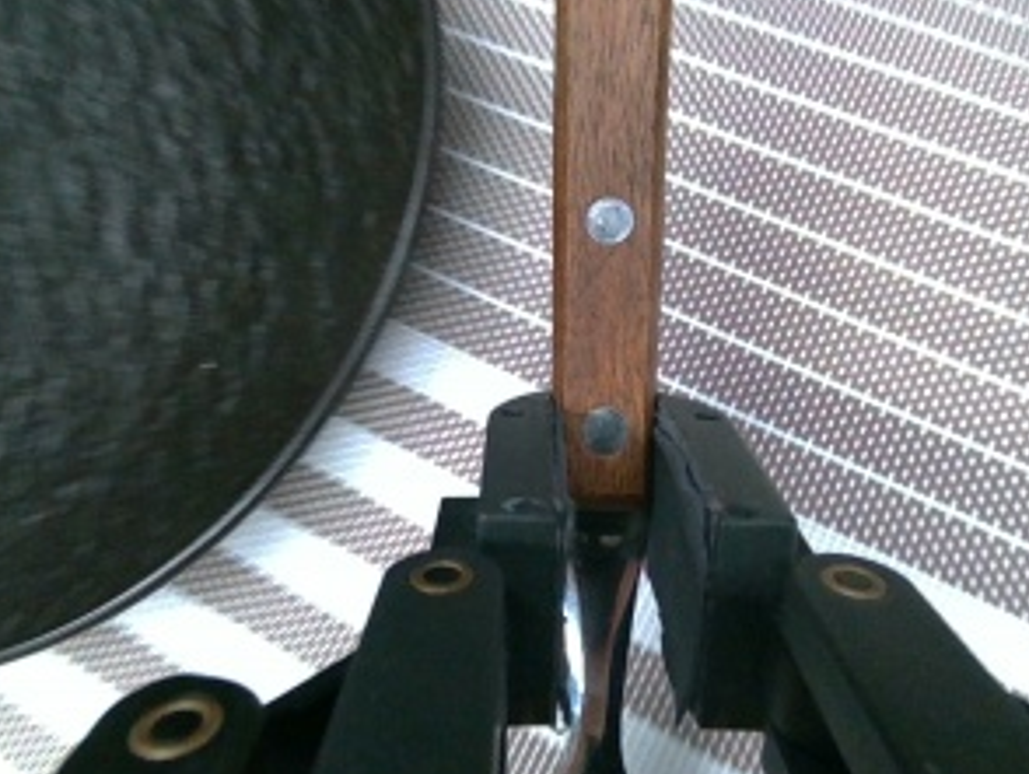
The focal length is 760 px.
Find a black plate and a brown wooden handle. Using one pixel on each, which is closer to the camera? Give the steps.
Black plate: pixel (110, 162), depth ≈ 16.2 cm
Brown wooden handle: pixel (614, 26), depth ≈ 8.1 cm
Compare the depths: 8.1 < 16.2
Answer: brown wooden handle
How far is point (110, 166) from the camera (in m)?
0.162
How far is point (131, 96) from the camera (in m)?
0.165
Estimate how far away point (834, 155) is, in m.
0.151
